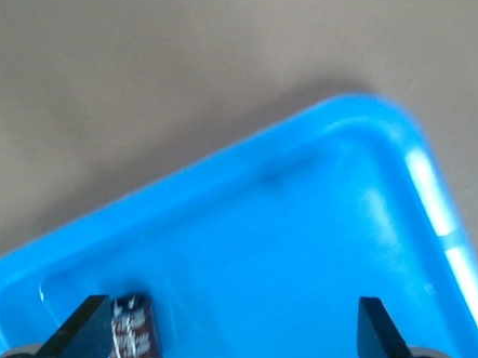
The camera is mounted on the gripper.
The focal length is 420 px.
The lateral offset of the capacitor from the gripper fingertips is 5.9 centimeters left.
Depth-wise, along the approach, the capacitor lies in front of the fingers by 6.6 centimeters.
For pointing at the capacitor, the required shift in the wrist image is down.
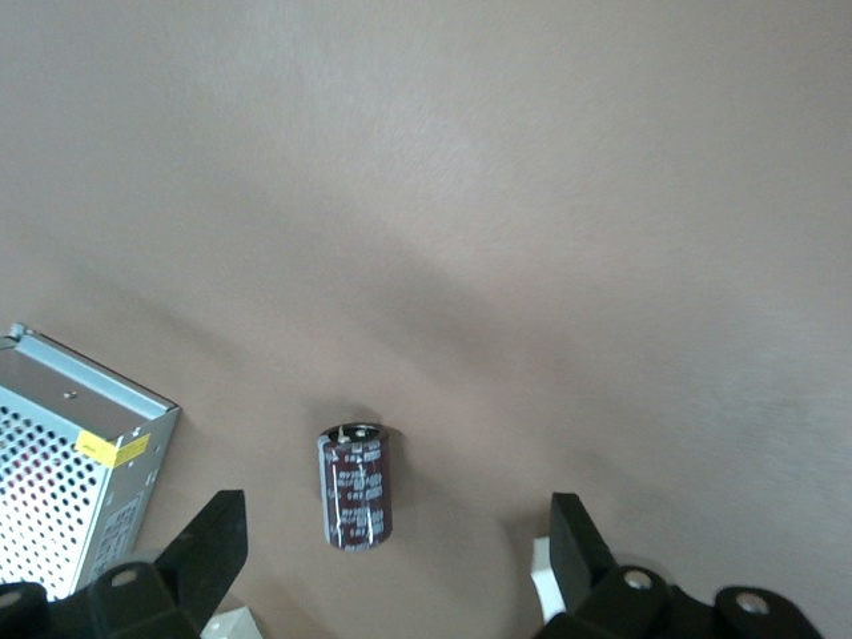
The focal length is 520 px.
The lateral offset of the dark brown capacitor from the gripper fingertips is 2.2 centimeters left.
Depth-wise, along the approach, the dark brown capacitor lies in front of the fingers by 4.9 centimeters.
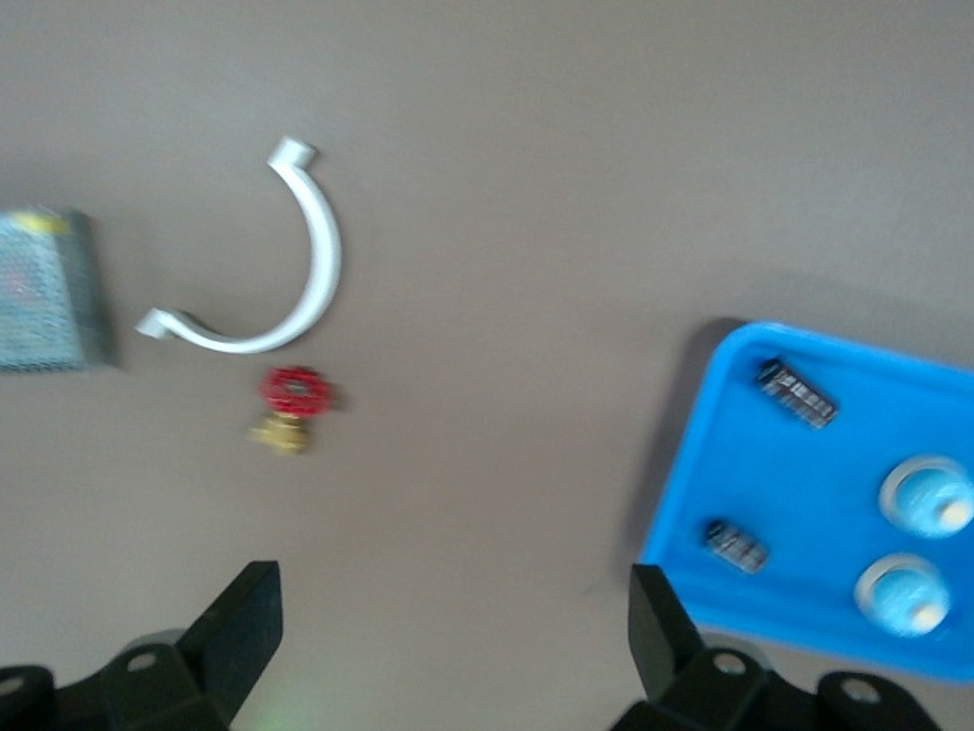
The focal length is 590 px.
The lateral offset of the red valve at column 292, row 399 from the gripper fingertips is 14.9 centimeters left.
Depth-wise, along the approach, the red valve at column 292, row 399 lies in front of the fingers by 30.7 centimeters.
